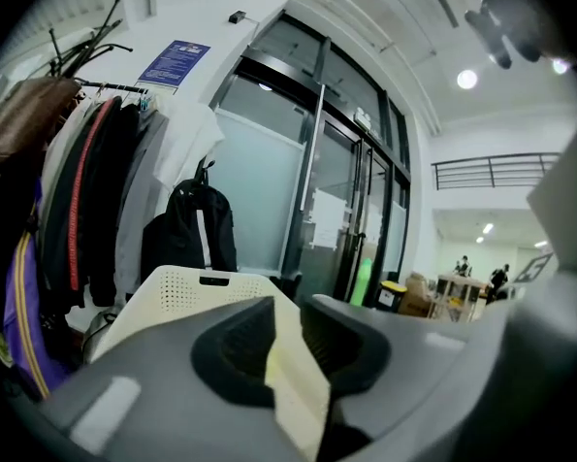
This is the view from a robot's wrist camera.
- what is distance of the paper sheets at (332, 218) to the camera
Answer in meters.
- 1.530 m.
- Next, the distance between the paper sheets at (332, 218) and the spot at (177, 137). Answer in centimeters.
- 144.6 cm.
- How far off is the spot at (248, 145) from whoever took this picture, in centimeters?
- 107.5 cm.
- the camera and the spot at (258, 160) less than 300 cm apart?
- Yep.
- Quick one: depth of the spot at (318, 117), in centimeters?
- 123.0 cm.
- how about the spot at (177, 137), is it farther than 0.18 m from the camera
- Yep.
